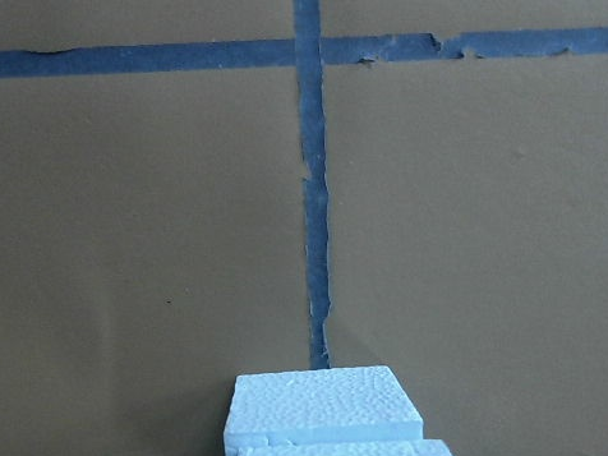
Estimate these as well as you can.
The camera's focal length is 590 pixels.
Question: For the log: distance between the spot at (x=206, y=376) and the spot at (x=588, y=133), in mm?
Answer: 177 millimeters

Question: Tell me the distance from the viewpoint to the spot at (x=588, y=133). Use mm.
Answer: 236 millimeters

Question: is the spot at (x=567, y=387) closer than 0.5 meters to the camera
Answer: yes

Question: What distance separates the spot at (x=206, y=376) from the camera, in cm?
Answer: 23.1 centimeters

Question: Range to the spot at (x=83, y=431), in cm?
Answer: 22.9 centimeters

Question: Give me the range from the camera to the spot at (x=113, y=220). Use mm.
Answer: 226 millimeters

